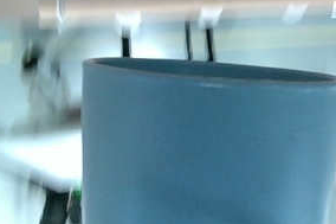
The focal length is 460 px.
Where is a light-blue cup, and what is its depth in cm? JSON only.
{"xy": [214, 198], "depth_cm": 10.9}
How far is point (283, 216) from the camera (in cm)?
11.5
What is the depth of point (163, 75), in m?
0.11
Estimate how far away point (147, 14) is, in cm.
34.7
